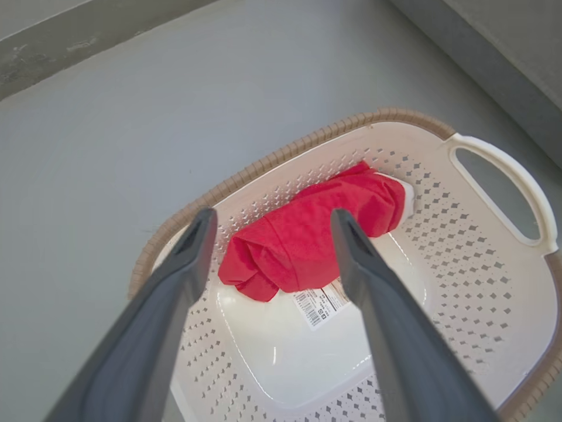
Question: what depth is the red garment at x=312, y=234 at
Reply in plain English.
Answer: The red garment at x=312, y=234 lies at roughly 27.6 centimetres from the camera.

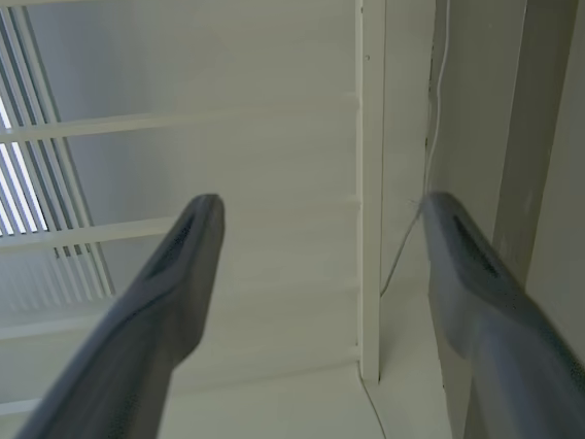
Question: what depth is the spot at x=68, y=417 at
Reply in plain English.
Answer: The spot at x=68, y=417 lies at roughly 6.4 centimetres from the camera.

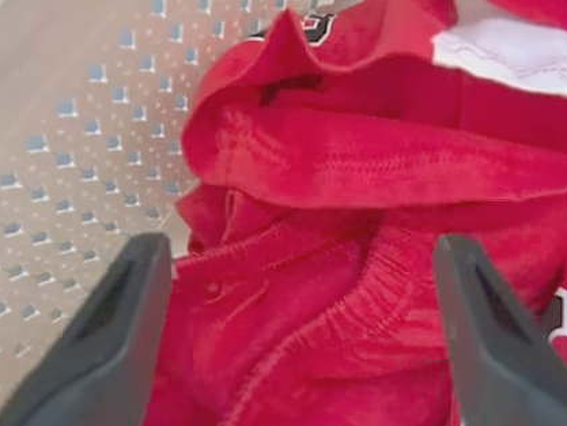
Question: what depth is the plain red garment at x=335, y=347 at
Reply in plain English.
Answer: The plain red garment at x=335, y=347 lies at roughly 20.2 centimetres from the camera.

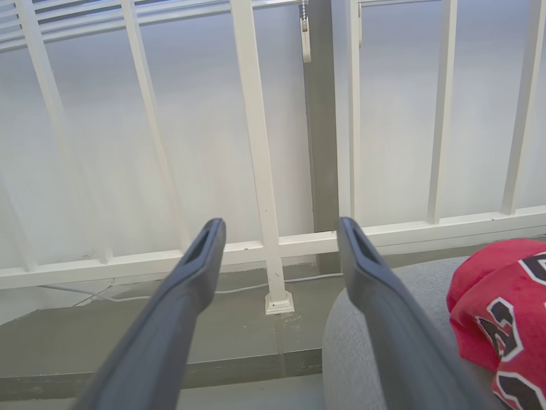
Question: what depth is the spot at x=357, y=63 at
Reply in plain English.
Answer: The spot at x=357, y=63 lies at roughly 51.9 centimetres from the camera.

